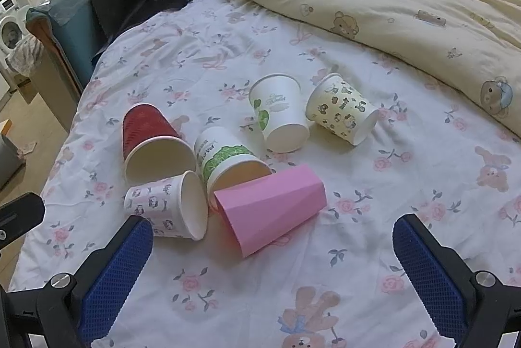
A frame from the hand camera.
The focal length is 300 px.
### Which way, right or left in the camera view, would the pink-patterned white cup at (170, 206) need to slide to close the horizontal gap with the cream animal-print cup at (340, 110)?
Right

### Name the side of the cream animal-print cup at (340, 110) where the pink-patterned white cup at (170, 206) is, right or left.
Left

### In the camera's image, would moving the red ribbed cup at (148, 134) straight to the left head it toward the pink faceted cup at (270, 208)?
No

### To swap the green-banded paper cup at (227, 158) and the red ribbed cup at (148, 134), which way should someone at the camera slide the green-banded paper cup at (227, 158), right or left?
Left

